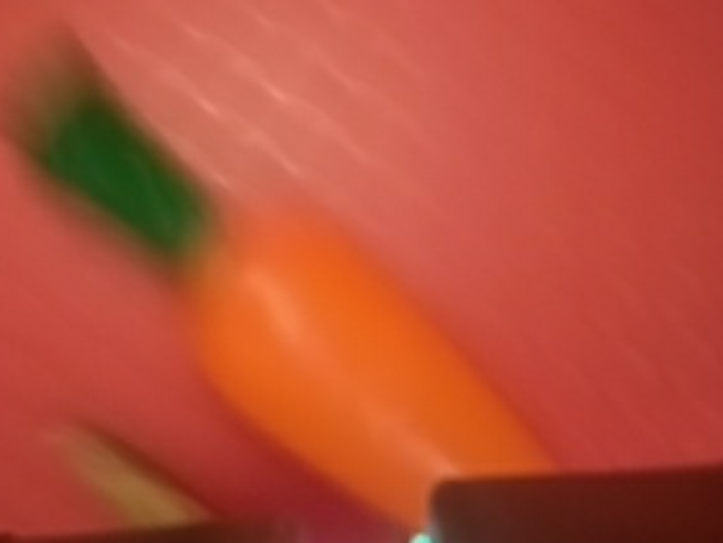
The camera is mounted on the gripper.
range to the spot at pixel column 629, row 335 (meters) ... 0.15
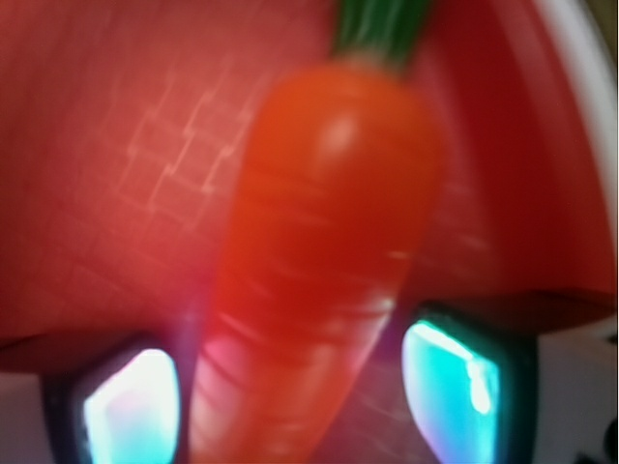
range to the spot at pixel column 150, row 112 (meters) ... 0.07
